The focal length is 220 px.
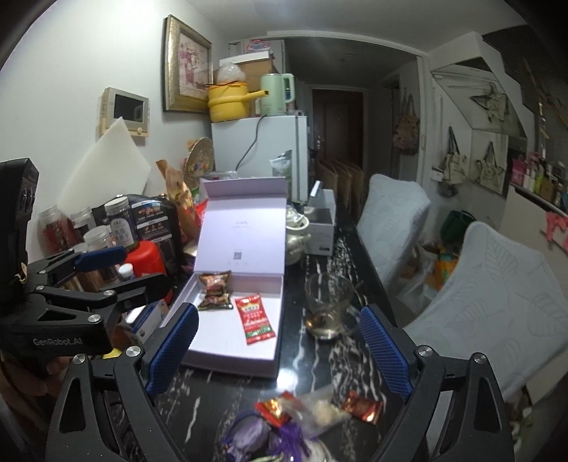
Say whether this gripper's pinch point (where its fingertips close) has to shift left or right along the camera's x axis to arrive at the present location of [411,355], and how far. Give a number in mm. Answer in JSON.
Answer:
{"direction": "right", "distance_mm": 51}

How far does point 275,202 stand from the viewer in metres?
0.565

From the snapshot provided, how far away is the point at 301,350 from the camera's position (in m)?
0.371

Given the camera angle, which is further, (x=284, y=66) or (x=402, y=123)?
(x=402, y=123)

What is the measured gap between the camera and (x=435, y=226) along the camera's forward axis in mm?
1772

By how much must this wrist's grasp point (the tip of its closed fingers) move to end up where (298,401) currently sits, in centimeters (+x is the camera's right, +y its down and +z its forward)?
(2.5, 18.2, 11.5)

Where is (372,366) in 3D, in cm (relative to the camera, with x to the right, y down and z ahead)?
(16.7, 22.2, 32.3)

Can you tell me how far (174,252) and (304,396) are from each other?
46.9cm

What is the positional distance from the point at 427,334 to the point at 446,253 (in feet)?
3.610

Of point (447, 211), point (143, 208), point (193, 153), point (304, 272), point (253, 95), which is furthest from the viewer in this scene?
point (447, 211)

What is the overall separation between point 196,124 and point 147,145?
1.420 feet

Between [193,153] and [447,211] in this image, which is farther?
[447,211]

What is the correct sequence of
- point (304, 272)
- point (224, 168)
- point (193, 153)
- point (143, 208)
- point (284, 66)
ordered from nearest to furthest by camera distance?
1. point (143, 208)
2. point (304, 272)
3. point (193, 153)
4. point (224, 168)
5. point (284, 66)

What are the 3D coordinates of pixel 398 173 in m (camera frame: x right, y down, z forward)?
(1.432, -0.832, 2.269)

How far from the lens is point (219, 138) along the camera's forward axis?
1050 millimetres

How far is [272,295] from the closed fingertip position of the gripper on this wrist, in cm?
38.9

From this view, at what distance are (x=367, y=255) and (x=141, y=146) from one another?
871 millimetres

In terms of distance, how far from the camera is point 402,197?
0.724 metres

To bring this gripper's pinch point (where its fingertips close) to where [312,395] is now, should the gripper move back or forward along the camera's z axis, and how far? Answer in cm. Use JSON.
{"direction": "forward", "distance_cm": 12.8}

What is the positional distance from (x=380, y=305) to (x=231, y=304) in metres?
0.343

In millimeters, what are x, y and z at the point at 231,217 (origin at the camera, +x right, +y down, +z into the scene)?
(-124, -66, 557)

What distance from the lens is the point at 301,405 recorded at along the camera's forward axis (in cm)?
23.7

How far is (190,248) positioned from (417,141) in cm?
209.3

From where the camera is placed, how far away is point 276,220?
0.543 m

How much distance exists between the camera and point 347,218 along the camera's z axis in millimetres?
934

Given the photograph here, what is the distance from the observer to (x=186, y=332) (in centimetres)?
9.5

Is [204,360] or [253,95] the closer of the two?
[204,360]
